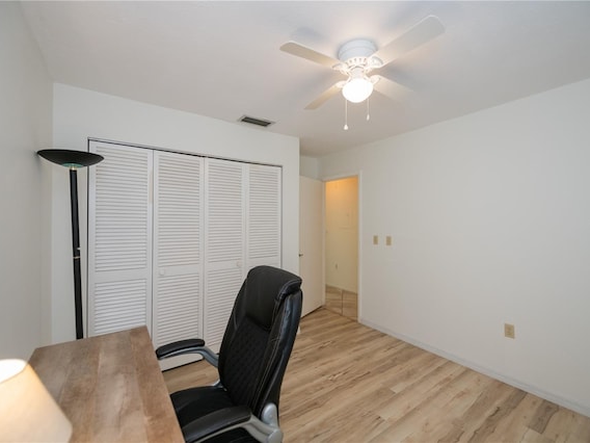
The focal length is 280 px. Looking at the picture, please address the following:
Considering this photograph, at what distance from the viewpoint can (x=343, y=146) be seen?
12.1 ft

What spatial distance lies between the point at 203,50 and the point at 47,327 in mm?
2081

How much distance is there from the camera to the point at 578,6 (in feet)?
4.22

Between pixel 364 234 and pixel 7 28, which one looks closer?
pixel 7 28

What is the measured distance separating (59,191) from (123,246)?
583mm

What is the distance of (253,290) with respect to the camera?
1.39 meters

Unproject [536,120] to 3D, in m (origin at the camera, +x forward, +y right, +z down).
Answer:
(2.18, 1.93, -0.81)

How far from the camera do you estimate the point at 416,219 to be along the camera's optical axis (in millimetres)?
3040

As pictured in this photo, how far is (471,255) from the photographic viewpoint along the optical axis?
2.58 m

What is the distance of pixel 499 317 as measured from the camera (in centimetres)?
239

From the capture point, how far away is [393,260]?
3280 millimetres

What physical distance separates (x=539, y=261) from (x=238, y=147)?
2834 mm

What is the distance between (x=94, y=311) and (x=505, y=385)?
3415mm

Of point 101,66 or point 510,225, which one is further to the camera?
point 510,225

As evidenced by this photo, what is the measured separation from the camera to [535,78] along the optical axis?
193 centimetres

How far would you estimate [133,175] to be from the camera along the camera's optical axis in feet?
7.63

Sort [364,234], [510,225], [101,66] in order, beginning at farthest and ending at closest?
[364,234], [510,225], [101,66]

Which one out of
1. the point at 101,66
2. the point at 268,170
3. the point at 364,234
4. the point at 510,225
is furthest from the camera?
the point at 364,234

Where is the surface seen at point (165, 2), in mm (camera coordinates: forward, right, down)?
(1296, -606, -1027)

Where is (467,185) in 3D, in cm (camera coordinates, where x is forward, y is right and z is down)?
(260, 164, -34)

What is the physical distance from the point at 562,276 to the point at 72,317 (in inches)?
145

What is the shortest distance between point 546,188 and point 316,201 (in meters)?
2.57

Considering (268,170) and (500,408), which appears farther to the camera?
(268,170)
